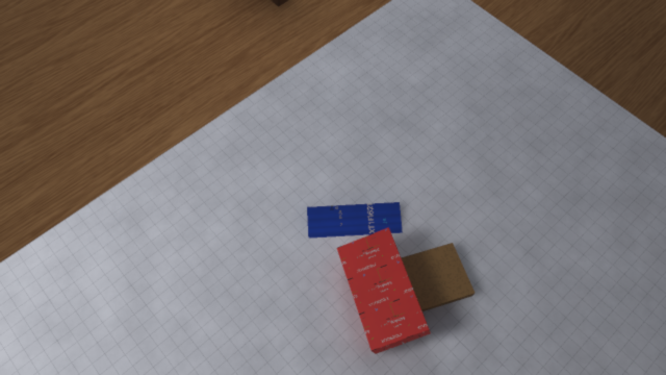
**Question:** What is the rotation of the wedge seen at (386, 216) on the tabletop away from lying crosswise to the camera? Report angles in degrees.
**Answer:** 4

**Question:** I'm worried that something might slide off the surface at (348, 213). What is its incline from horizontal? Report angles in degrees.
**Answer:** 13

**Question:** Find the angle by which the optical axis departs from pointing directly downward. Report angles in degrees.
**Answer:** 28

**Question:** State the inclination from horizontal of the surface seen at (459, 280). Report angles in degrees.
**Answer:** 0

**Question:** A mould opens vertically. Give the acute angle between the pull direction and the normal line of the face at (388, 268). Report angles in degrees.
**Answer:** 15

